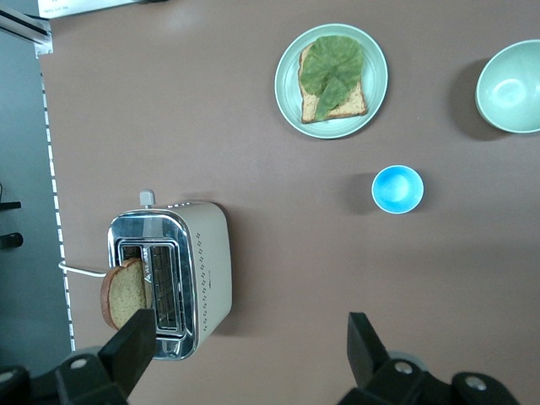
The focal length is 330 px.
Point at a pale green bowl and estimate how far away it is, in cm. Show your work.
Position in the image: (509, 82)
Edge pixels: (507, 47), (507, 131)
Size in pixels = 131 - 47 = 84 px
Physical size ≈ 12.6 cm
Distance from the camera = focal length * physical size / size in pixels = 330 * 12.6 / 84 = 49.5 cm
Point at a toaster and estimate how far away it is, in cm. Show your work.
Position in the image: (179, 240)
Edge pixels: (167, 206), (173, 359)
Size in pixels = sqrt((173 - 167)^2 + (359 - 206)^2) = 153 px
Physical size ≈ 25.3 cm
Distance from the camera = focal length * physical size / size in pixels = 330 * 25.3 / 153 = 54.6 cm
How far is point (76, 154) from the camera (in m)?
0.75
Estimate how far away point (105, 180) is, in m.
0.74
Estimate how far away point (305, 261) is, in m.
0.65
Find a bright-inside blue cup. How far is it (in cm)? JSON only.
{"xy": [398, 186], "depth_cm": 57.6}
